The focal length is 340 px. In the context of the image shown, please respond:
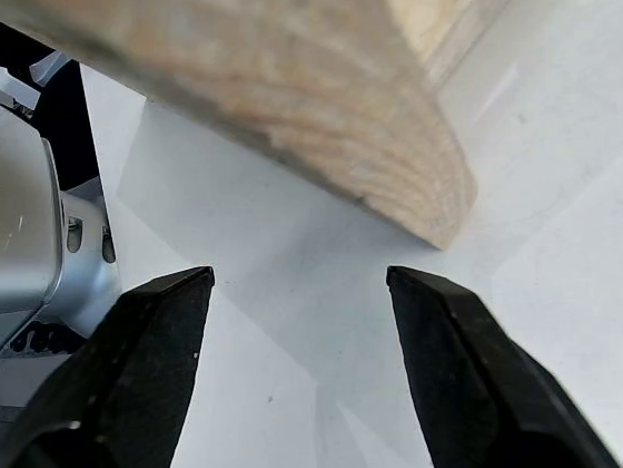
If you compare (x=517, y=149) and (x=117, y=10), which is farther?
(x=517, y=149)

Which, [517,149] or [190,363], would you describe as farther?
[517,149]

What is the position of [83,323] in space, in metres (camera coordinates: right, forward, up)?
(-0.155, 0.223, -0.061)

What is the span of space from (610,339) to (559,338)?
1.3 centimetres

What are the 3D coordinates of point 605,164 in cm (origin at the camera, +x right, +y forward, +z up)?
(9.4, 11.3, 2.2)

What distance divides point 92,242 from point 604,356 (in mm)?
264

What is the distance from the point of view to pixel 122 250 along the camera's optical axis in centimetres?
23.6

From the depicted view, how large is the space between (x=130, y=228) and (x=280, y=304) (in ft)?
0.464

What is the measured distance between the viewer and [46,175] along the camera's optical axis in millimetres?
204

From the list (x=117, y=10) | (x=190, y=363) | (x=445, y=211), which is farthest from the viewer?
(x=445, y=211)

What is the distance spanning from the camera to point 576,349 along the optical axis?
4.02 inches

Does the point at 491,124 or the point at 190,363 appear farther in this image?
the point at 491,124

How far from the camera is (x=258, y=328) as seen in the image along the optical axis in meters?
0.161

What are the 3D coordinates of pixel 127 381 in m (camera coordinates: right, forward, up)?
(-0.031, 0.055, -0.025)

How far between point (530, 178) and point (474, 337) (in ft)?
0.280

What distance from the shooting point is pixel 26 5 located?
51mm

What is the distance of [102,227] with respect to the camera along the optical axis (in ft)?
0.778

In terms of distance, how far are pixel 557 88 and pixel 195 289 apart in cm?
14.0

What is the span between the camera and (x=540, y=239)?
115mm

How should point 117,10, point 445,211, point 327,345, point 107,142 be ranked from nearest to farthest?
1. point 117,10
2. point 445,211
3. point 327,345
4. point 107,142

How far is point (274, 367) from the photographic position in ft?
0.496

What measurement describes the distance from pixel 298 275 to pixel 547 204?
0.099 m

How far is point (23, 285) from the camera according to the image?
0.168 metres
